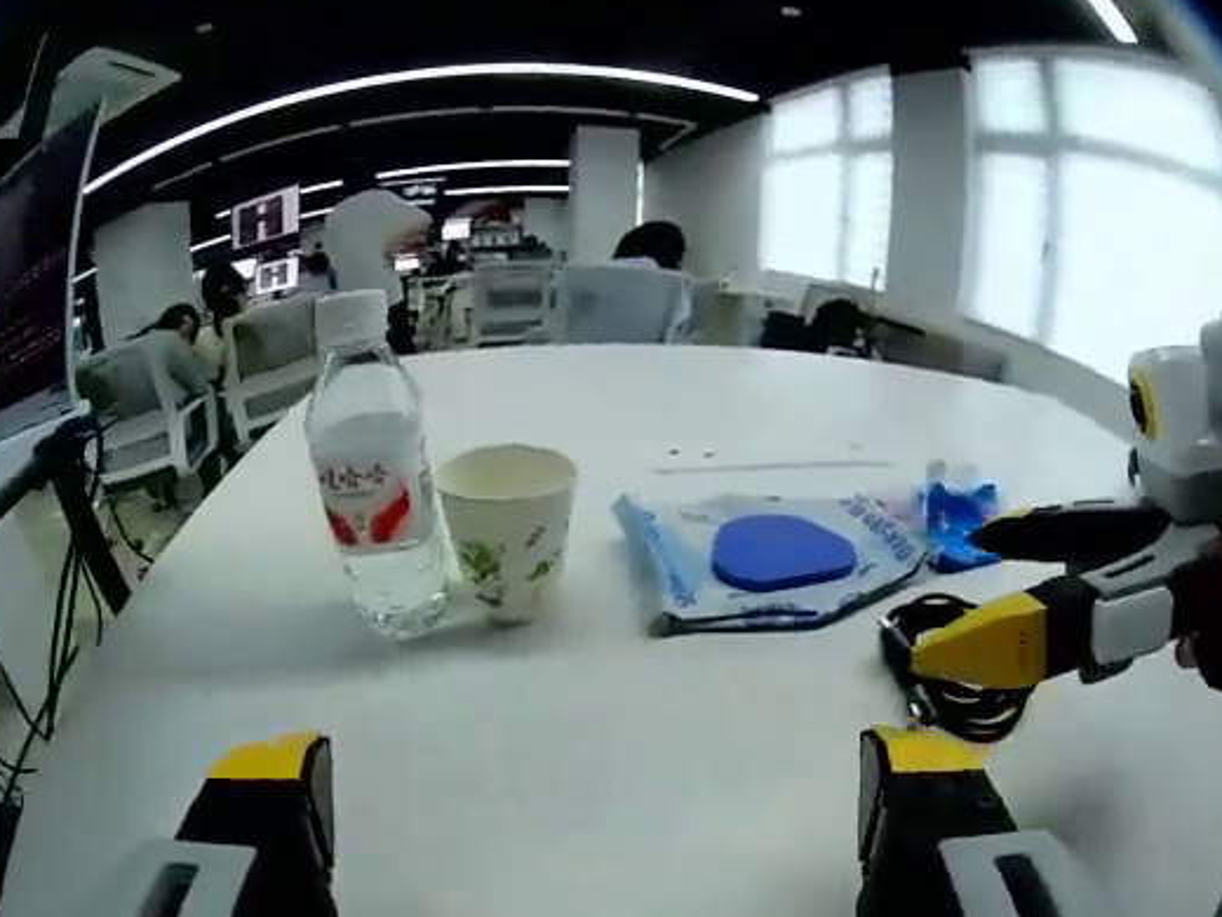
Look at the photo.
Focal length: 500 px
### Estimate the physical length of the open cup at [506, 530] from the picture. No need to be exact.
10 cm

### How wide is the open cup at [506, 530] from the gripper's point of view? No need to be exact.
6 cm

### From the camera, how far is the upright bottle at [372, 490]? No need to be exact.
20 cm

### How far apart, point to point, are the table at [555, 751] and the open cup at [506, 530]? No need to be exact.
10 cm

